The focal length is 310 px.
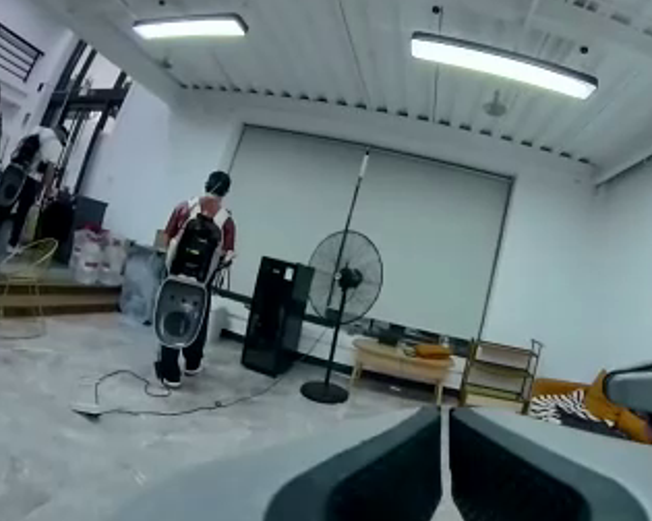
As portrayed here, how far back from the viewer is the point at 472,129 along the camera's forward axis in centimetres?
315.0

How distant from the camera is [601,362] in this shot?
209.5 centimetres

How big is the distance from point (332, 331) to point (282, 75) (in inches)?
118.19

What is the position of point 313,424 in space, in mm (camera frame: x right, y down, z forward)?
(-145, 1186, 2224)

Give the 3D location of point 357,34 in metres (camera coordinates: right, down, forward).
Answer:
(0.133, -1.888, 2.325)

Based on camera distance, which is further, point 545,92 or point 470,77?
point 470,77

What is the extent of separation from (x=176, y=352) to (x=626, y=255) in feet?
12.92

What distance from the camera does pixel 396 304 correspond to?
361.2cm

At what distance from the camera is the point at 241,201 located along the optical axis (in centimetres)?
432.3

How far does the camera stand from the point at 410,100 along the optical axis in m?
3.07

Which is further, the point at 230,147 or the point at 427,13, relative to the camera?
the point at 230,147

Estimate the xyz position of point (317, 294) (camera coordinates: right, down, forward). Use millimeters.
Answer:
(-83, 319, 3041)

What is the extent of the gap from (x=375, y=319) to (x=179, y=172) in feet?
11.11

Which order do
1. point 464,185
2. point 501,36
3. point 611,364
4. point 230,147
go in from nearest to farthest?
point 501,36 → point 611,364 → point 464,185 → point 230,147

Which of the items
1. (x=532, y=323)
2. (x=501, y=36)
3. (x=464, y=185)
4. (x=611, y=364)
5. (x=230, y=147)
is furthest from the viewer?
(x=230, y=147)

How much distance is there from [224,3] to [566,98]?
121.52 inches

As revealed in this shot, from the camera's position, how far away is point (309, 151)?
404.4cm

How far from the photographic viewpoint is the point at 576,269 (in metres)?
2.73

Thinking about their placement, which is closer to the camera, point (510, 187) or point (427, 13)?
point (427, 13)

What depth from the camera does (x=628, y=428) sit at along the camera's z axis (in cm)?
131.8

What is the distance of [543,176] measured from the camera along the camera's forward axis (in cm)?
291.6

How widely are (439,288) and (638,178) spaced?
2.50 meters

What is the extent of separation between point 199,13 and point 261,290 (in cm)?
266.8
